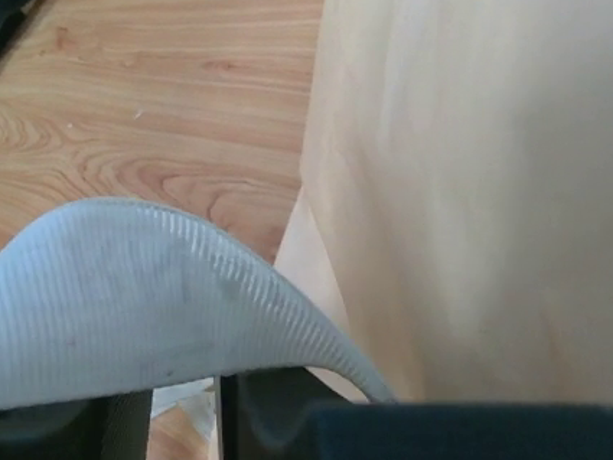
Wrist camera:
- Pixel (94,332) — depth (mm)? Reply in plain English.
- The range from the camera to pixel (94,332) is 88 mm.
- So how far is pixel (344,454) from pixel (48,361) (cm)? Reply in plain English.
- A straight line from pixel (344,454) to pixel (48,361) would be 6.1 cm long.
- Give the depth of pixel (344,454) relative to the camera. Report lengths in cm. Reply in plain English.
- From the viewpoint of this photo, pixel (344,454) is 3.5 cm away.
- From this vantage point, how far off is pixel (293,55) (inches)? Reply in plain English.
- Measured from the camera, pixel (293,55) is 11.6 in away.
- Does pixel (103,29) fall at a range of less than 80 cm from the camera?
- yes
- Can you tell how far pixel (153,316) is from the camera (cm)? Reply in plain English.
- The range from the camera to pixel (153,316) is 9.2 cm.
